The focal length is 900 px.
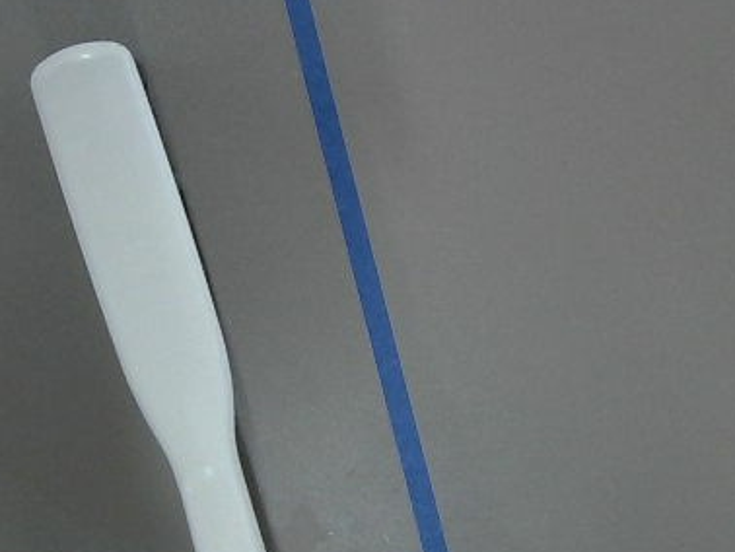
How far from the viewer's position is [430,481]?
388 mm

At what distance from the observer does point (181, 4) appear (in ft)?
1.179

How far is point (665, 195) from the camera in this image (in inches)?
15.41

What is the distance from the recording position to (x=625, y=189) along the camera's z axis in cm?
38.9

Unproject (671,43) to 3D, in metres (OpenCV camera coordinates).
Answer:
(0.128, -0.098, 0.387)

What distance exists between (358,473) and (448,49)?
0.181 meters

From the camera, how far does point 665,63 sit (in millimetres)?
387

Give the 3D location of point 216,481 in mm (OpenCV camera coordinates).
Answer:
(-54, 74, 326)

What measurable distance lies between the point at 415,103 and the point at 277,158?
0.062 m

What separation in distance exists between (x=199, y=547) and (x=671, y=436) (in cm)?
20.5

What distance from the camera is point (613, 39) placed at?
1.257 ft

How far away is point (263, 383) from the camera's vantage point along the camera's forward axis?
0.377 metres

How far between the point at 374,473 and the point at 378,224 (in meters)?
0.104

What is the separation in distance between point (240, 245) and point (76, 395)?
0.300 ft

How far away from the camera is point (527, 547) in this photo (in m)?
0.396

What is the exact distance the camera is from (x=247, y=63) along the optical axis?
0.365 metres

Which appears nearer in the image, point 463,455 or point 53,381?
point 53,381

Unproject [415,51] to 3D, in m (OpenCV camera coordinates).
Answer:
(0.020, -0.094, 0.373)

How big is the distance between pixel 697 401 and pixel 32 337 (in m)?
0.280

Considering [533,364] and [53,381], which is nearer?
[53,381]
